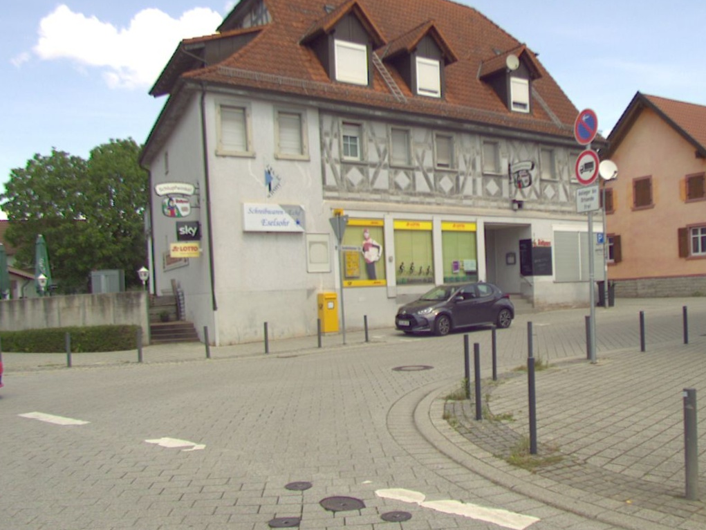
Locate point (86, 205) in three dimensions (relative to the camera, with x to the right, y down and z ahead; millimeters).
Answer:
(-22471, -4874, 60720)

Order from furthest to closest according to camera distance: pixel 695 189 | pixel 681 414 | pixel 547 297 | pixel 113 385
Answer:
pixel 695 189 > pixel 547 297 > pixel 113 385 > pixel 681 414

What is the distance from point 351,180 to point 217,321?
6433mm

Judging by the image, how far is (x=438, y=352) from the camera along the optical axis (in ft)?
50.8

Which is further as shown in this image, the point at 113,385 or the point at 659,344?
the point at 659,344

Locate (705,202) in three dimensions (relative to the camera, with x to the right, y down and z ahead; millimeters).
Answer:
(17442, -3010, 33063)

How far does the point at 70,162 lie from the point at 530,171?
46.2 metres

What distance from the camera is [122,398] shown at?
1053 cm

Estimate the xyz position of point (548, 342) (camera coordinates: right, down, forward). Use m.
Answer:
(4.69, 1.80, 16.15)

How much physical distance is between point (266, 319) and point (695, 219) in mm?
23649

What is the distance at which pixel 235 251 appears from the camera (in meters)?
20.6

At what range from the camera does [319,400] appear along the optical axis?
9.41 metres

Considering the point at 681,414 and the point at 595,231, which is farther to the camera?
the point at 595,231

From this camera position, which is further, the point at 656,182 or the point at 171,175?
the point at 656,182

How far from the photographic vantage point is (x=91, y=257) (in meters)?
60.5

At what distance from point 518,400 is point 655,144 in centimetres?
3121

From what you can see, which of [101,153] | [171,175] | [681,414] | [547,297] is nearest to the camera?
[681,414]

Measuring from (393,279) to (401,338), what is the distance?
3804 mm

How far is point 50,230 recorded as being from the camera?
5971cm

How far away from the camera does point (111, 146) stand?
67859 millimetres

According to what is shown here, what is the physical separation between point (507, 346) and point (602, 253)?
13604 mm

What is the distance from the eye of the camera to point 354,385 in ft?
35.4

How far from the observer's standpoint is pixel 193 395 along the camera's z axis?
10453 mm
